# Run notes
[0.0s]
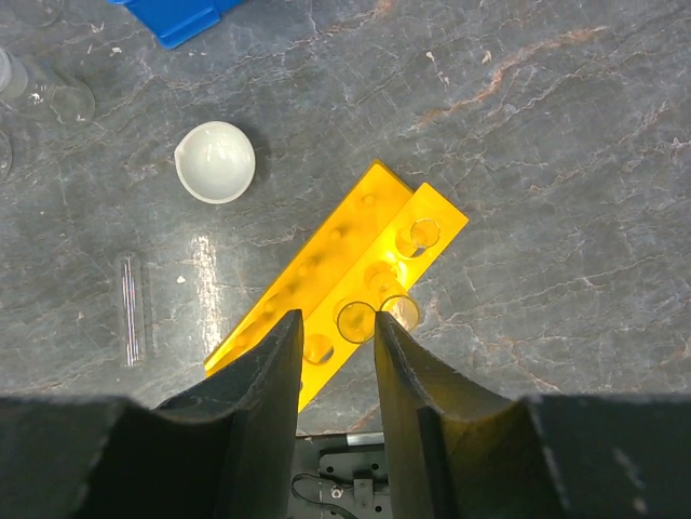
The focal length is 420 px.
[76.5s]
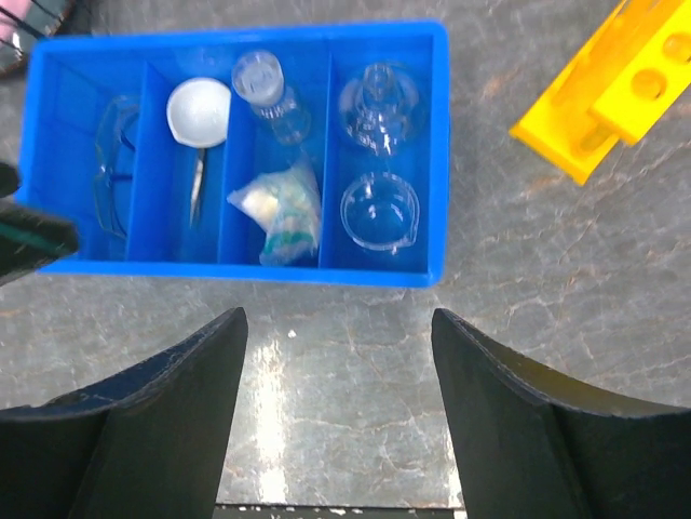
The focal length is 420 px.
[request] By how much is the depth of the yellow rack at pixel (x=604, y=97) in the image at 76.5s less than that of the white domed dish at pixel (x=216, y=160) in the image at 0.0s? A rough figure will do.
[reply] 69 mm
